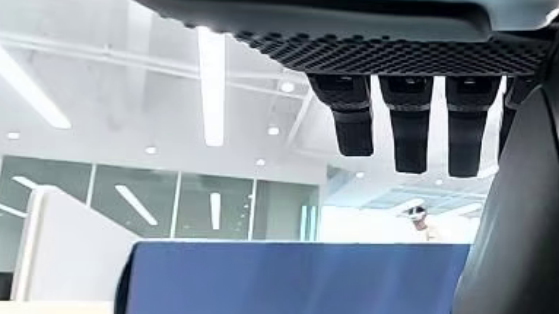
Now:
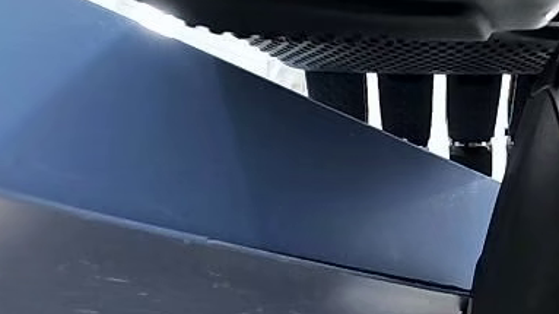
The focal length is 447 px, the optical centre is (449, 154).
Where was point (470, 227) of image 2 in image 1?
hidden
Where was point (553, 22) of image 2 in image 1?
on the gripper
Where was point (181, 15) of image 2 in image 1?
on the gripper
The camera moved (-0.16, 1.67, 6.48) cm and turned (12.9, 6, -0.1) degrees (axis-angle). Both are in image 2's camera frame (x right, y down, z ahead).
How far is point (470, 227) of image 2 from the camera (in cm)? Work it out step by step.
Same point in image 1: hidden, so can't triangulate
Estimated depth: about 11.0 cm
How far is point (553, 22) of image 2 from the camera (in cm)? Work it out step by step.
Same point in image 1: it moves with the camera, so can't triangulate
Estimated depth: about 6.8 cm
